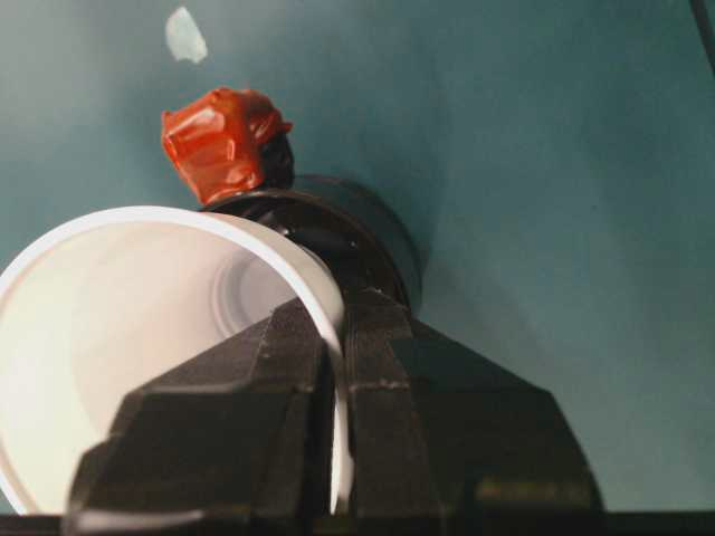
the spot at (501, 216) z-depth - 23.8 centimetres
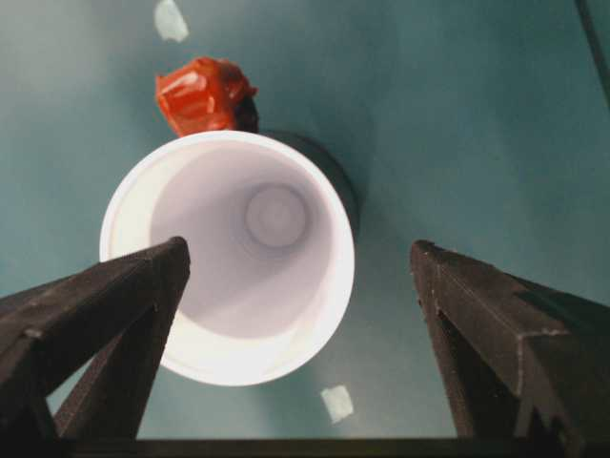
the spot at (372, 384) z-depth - 28.1 centimetres
